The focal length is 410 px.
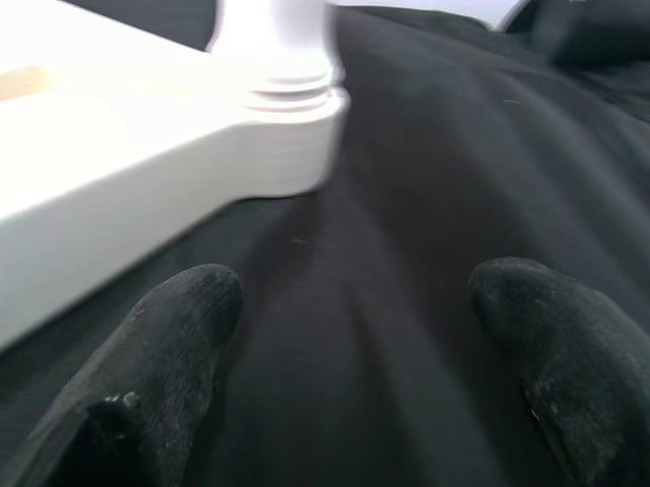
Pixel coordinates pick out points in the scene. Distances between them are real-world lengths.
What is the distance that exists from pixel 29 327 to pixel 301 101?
0.097m

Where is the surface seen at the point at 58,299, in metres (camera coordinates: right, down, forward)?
(-0.067, 0.016, 0.103)

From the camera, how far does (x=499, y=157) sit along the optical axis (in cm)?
17.7

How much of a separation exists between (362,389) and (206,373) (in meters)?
0.036

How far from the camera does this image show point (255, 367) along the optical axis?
3.73 inches

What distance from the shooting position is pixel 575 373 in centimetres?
6.6

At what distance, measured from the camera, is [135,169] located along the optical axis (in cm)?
10.4

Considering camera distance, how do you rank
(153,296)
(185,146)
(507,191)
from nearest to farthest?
(153,296), (185,146), (507,191)

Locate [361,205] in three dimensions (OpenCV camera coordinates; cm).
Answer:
(1.2, -1.1, 13.8)

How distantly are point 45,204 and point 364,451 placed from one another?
0.085 m

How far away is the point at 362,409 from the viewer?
0.293ft

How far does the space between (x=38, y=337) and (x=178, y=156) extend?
0.183 ft

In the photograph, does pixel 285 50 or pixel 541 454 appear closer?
pixel 541 454

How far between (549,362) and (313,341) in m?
0.052

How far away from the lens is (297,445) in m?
0.082

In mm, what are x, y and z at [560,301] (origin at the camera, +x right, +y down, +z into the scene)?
(41, 11, 72)

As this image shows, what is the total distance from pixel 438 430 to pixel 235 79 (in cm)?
11.0

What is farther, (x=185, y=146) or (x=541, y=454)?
(x=185, y=146)

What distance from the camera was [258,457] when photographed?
0.080 metres

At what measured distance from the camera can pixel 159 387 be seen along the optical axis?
0.197 feet

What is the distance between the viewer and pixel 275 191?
0.487ft

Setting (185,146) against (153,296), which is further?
(185,146)

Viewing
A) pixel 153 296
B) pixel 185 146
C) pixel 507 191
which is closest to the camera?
pixel 153 296
